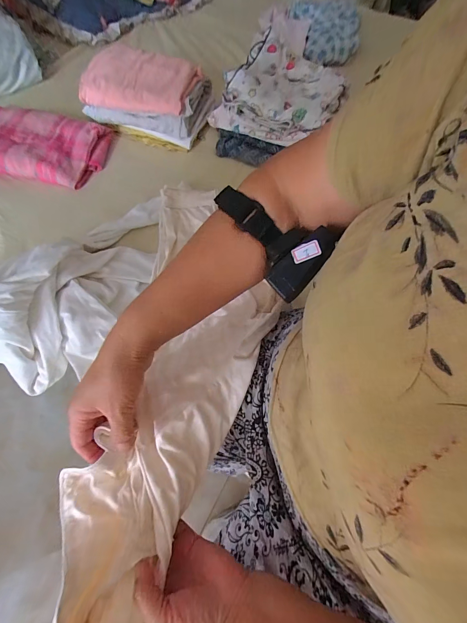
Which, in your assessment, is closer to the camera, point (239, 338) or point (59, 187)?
point (239, 338)

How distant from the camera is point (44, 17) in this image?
102.4 centimetres

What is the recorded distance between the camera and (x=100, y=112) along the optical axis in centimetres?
75.2

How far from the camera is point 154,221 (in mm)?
647

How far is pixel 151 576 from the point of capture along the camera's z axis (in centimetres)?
26.0

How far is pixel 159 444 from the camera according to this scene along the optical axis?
31.6 centimetres

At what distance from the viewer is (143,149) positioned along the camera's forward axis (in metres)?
0.789

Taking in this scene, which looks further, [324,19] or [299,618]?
[324,19]

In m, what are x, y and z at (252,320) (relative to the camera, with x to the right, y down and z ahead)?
(0.025, 0.011, 0.386)

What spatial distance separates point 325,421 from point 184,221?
533 mm

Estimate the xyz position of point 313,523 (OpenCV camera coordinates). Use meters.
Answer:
(0.070, 0.186, 0.261)

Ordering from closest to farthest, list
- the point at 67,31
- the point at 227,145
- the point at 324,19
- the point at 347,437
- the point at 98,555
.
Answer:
the point at 347,437 < the point at 98,555 < the point at 227,145 < the point at 67,31 < the point at 324,19

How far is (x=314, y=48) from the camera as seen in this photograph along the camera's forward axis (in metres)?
1.081

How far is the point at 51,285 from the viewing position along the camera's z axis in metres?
0.494

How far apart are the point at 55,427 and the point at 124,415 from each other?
782 mm

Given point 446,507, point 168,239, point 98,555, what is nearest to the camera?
point 446,507

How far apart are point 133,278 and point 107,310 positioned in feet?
0.258

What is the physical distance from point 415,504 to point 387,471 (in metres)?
0.016

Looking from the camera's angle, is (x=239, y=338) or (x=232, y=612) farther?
(x=239, y=338)

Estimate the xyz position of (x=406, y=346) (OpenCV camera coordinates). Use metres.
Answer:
(0.091, 0.018, 0.156)

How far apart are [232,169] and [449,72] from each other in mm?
683

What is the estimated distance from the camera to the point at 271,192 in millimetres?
262

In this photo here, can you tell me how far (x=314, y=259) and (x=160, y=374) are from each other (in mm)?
231
